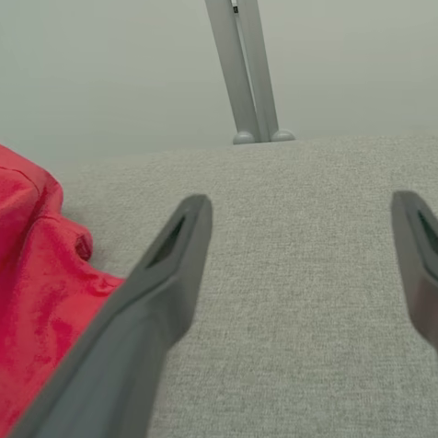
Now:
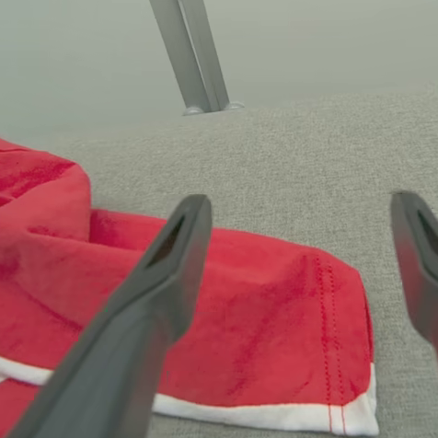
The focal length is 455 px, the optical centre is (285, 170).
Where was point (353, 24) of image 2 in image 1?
[403, 63]
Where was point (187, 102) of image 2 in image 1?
[238, 127]
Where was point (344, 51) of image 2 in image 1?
[392, 88]
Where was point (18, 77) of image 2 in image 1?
[84, 96]
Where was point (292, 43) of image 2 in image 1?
[343, 78]
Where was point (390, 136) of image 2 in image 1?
out of view
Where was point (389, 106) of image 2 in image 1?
out of view
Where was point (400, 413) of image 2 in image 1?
out of view
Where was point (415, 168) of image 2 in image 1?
out of view
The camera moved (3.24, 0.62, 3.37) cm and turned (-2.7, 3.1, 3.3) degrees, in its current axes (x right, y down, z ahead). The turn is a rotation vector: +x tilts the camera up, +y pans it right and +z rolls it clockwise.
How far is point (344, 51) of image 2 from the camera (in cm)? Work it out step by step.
Match in image 1: (392, 88)
Lens distortion: small
With the camera's turn undone = (392, 88) rotated by (2.7, -3.1, -3.3) degrees = (362, 61)
Shift in x = 362 - 344 = 18 px
Pixels from centre = 362 - 285 = 77 px
Depth = (focal length * move right - pixels from centre * move ahead) / shift = (455 * 3.24 - 77 * 3.37) / 18 = (1474.2 - 259.49) / 18 = 1214.71 / 18 = 67.5 cm
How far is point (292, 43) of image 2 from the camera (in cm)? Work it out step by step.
Match in image 1: (343, 78)
Lens distortion: small
With the camera's turn undone = (343, 78) rotated by (2.7, -3.1, -3.3) degrees = (313, 53)
Shift in x = 313 - 292 = 21 px
Pixels from centre = 313 - 285 = 28 px
Depth = (focal length * move right - pixels from centre * move ahead) / shift = (455 * 3.24 - 28 * 3.37) / 21 = (1474.2 - 94.36) / 21 = 1379.84 / 21 = 65.7 cm
